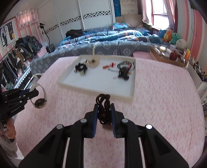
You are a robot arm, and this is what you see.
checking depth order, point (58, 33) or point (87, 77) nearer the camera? point (87, 77)
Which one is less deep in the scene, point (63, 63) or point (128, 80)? point (128, 80)
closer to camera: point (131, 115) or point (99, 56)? point (131, 115)
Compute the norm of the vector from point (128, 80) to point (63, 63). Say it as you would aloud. forty-five centimetres
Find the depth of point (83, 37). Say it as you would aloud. one hundred forty-two centimetres
